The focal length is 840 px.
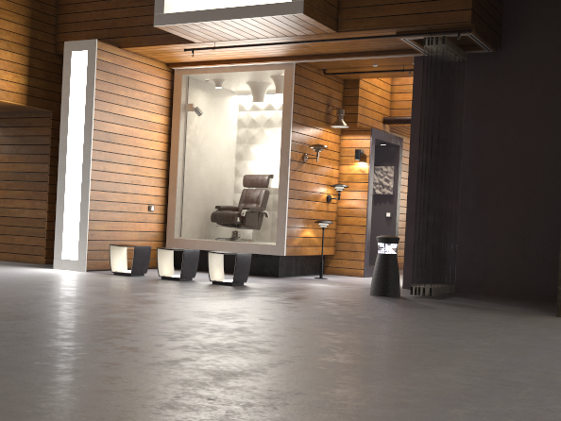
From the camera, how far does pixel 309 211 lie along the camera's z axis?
1227 cm

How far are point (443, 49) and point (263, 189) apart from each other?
4421mm

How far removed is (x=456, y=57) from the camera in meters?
10.1

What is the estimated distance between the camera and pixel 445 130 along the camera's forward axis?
9.79m

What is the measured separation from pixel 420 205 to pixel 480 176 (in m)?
1.29

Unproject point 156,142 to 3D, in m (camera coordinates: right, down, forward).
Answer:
(-1.83, -1.01, 12.31)

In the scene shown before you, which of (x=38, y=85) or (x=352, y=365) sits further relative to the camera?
(x=38, y=85)

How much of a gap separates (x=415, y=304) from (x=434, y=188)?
1.69m

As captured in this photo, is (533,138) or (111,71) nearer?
(533,138)

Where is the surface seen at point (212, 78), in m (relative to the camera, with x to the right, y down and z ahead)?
(-1.04, -2.00, 12.76)

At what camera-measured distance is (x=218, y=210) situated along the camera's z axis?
1302 cm

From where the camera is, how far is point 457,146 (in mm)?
10264

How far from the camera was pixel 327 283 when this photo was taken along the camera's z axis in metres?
11.1

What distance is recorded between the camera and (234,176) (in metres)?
14.0

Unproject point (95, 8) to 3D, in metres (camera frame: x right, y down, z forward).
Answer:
(-2.59, -2.82, 11.72)

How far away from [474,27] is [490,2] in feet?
2.45

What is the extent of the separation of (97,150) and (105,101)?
2.24 feet

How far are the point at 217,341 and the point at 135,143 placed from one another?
701cm

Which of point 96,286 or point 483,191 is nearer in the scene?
point 96,286

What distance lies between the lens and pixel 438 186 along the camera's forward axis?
9.65 m

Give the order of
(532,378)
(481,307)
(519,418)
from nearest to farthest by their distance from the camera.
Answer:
(519,418) < (532,378) < (481,307)

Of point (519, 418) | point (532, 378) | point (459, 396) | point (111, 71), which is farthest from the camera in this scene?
point (111, 71)

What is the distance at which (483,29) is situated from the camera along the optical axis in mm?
9693
